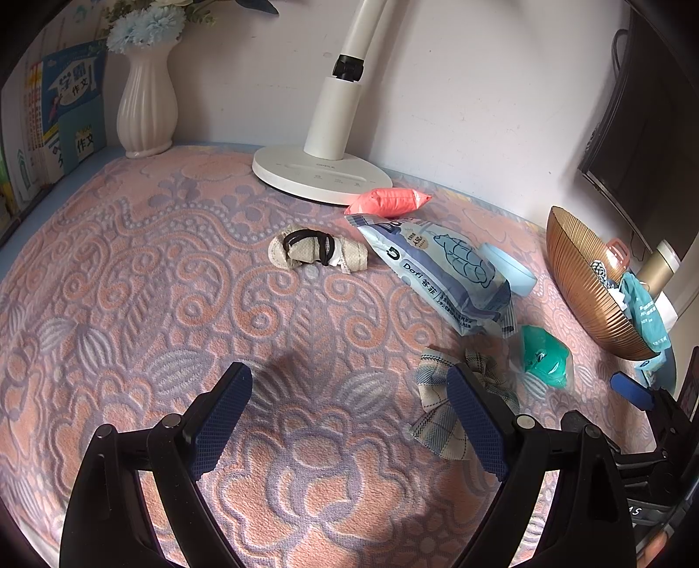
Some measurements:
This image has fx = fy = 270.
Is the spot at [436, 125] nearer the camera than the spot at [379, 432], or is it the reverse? The spot at [379, 432] is the nearer one.
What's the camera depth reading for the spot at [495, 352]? Estimated at 173 millimetres.
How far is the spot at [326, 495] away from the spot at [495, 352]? Roughly 150 millimetres in a straight line.
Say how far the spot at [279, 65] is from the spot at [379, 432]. Roughly 401 millimetres in a straight line.
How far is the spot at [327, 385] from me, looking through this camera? Somewhere near 130 millimetres.
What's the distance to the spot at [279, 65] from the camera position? It's 250 millimetres away.
